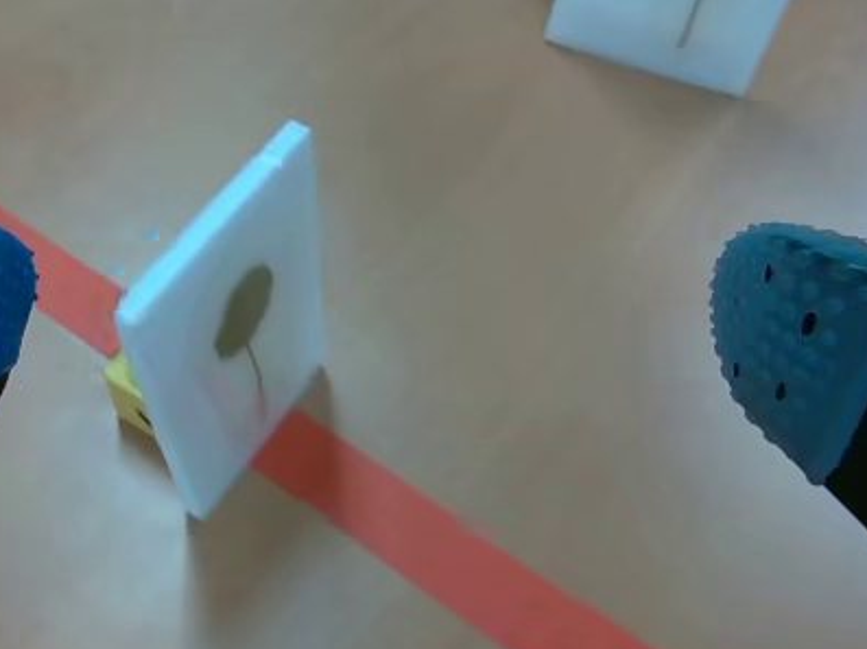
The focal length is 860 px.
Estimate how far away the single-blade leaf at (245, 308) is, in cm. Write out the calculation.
Actual size ≈ 2.1 cm
Endpoints: (223, 356), (266, 266)
Size in the image = √((266 - 223)² + (356 - 266)²) = 100 px
Distance = focal length · actual size / size in the image = 860 · 2.1 / 100 = 18.1 cm
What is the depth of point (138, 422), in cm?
22.2
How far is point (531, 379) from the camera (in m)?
0.23
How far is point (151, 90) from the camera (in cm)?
31.6
